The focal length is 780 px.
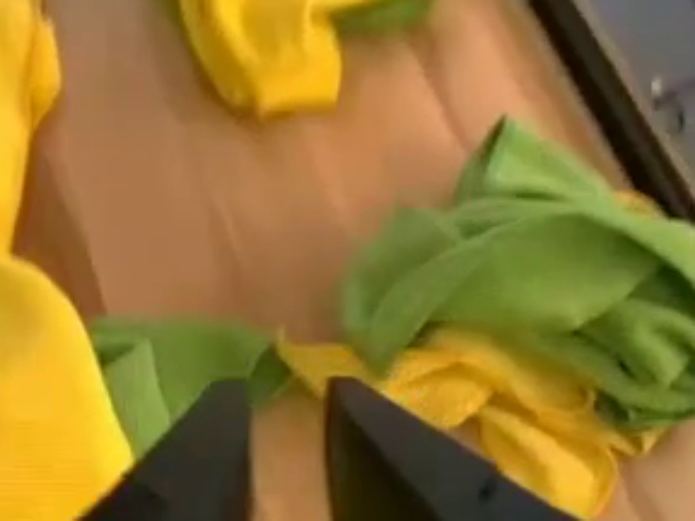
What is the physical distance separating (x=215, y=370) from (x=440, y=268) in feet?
0.37

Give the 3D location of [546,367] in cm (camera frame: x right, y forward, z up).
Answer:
(9.3, 39.3, -5.2)

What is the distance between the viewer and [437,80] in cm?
49.4

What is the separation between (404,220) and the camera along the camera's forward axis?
1.257ft

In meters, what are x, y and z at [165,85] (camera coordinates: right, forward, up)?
(-0.103, 0.434, 0.099)

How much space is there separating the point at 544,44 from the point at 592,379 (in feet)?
0.80

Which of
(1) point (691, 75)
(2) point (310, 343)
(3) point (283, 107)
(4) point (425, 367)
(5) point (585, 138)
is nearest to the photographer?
(4) point (425, 367)

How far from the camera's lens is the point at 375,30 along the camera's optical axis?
49.4 cm

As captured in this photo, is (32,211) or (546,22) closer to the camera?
(32,211)

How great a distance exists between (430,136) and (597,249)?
14.2cm

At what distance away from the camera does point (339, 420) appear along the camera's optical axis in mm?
95

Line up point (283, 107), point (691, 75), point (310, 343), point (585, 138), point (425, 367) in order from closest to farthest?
point (425, 367)
point (310, 343)
point (283, 107)
point (585, 138)
point (691, 75)

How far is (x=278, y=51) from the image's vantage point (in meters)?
0.42

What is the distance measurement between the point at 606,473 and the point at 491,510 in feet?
1.19

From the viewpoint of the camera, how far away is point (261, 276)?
40.1 cm

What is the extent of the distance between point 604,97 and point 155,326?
1.042 ft

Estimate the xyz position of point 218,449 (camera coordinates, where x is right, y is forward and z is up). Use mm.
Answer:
(-13, 79, -19)

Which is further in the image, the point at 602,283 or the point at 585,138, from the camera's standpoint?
the point at 585,138

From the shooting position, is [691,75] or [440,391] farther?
[691,75]

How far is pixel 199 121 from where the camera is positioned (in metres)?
0.43

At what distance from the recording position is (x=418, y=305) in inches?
13.45

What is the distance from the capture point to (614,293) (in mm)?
369

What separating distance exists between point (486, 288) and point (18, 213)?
0.23m
